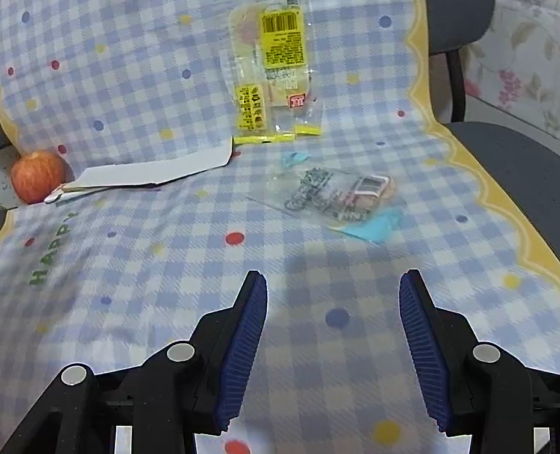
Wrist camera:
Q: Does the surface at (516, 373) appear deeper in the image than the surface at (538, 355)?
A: no
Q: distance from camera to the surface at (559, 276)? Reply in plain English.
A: 0.203 meters, roughly.
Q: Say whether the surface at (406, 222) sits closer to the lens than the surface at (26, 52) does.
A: yes
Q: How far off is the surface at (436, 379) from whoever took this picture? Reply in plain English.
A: It's about 0.073 meters away.
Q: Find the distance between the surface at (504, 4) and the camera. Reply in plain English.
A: Approximately 0.397 meters.
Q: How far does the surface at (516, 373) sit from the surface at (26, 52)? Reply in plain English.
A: That's roughly 0.542 meters.
